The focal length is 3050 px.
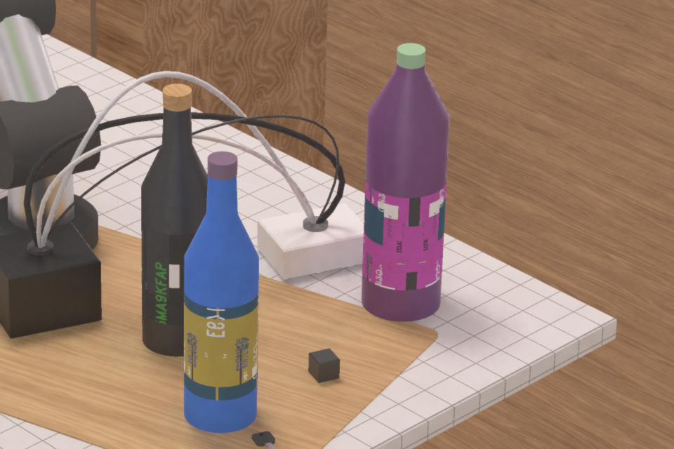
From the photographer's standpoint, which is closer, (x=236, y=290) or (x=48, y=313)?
(x=236, y=290)

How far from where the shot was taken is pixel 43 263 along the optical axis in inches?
129.35

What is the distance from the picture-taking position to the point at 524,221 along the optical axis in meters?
5.28

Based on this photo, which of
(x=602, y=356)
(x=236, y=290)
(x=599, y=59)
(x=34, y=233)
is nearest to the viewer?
(x=236, y=290)

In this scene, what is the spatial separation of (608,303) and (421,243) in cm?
178.0

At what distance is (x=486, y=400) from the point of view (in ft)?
10.65

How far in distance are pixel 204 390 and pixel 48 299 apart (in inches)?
10.16

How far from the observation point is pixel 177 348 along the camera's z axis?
10.721 ft

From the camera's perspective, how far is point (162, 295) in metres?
3.24

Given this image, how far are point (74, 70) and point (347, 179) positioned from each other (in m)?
1.57

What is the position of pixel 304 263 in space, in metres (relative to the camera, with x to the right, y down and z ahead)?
(-0.037, 0.044, 3.419)

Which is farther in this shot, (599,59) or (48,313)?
(599,59)

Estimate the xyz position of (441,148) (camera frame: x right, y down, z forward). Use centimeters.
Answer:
(11.2, -8.1, 326.4)

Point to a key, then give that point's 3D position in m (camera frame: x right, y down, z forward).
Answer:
(264, 439), at (-0.075, 0.221, 3.131)

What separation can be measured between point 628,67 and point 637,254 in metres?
0.72

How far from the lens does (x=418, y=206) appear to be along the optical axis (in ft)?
10.76

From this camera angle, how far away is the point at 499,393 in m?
3.26

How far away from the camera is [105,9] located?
439.4cm
